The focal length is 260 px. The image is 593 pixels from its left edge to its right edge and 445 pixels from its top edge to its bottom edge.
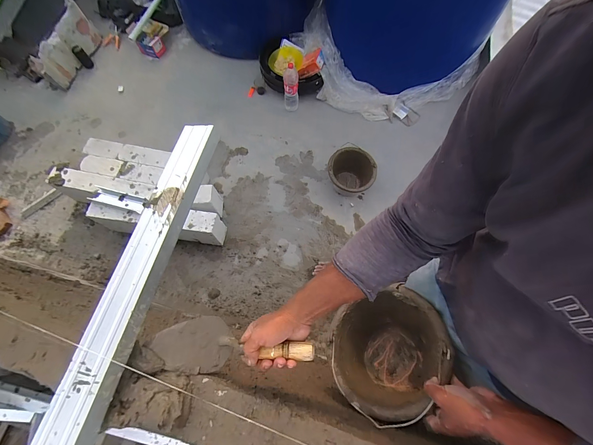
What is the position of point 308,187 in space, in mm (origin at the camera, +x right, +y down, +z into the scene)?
(69, -193, 1454)

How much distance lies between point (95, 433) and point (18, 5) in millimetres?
2246

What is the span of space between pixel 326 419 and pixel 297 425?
47 millimetres

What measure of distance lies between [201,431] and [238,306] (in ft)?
2.67

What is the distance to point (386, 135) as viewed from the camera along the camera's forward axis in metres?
1.64

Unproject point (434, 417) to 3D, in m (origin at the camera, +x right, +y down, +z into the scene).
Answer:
(0.232, 0.328, 0.442)

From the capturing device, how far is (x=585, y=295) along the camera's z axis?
18.4cm

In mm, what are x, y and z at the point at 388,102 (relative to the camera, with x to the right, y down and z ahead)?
(551, -715, 1568)

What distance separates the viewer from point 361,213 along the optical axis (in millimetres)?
1395

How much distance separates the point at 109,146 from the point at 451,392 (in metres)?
1.63

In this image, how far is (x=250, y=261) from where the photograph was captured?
132.5cm

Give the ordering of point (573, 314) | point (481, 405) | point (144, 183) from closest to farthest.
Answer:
1. point (573, 314)
2. point (481, 405)
3. point (144, 183)

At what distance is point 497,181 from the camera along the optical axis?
21.7 cm

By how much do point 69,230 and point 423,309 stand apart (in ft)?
5.47

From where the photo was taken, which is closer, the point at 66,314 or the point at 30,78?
the point at 66,314

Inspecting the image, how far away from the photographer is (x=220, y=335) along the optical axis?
48.2 cm

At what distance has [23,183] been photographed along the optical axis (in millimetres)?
1452

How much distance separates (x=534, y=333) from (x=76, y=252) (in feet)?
5.59

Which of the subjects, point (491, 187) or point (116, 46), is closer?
point (491, 187)

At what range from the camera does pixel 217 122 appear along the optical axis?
1583 millimetres

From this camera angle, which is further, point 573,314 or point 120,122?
point 120,122

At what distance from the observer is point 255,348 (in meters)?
0.42

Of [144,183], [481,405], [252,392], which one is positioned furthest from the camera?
[144,183]
